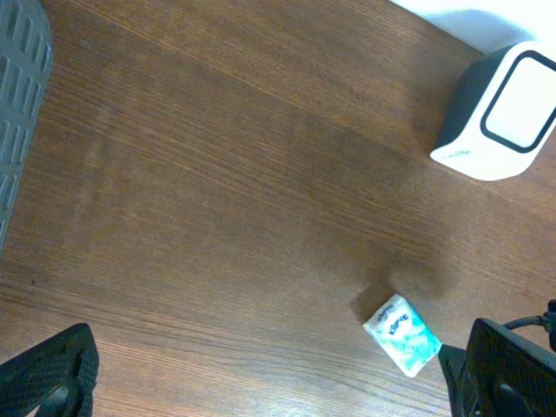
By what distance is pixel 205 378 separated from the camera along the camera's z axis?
0.383 meters

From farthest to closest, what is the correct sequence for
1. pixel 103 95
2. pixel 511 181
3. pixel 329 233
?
pixel 511 181
pixel 329 233
pixel 103 95

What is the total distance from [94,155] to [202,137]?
10.1 centimetres

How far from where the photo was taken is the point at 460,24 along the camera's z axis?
40.8 cm

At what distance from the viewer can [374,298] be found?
0.420m

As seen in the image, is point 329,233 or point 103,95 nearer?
point 103,95

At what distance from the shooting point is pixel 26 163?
1.114 ft

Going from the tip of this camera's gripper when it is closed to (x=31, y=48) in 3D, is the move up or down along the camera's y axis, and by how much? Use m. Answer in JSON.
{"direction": "up", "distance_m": 0.154}

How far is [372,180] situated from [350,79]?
11.1cm

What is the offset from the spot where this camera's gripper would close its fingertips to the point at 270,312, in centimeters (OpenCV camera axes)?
(-0.9, 7.5, 29.9)

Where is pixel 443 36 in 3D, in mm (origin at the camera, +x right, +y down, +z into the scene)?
(189, -197, 424)

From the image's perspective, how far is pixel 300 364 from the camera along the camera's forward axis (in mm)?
404

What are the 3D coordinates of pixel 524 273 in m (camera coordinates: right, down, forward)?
(0.310, 0.082, 0.463)

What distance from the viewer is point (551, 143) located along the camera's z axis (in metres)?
0.463

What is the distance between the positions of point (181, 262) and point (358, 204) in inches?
7.72

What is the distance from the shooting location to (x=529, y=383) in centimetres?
6.8

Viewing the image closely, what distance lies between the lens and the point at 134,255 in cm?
36.3

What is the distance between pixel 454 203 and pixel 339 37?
0.751 feet

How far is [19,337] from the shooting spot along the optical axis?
1.132ft

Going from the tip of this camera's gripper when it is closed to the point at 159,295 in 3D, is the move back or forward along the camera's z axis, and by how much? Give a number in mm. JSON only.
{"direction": "forward", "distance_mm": 275}

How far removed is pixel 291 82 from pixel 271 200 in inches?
4.88

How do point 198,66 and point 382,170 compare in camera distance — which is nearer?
point 198,66

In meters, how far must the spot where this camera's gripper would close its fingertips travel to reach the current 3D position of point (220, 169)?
0.298

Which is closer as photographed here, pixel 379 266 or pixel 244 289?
pixel 244 289

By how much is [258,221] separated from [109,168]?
0.497ft

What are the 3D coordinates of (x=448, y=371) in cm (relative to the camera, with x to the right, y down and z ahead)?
(16.3, 15.5, 35.2)

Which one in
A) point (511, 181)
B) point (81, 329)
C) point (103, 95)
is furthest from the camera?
point (511, 181)
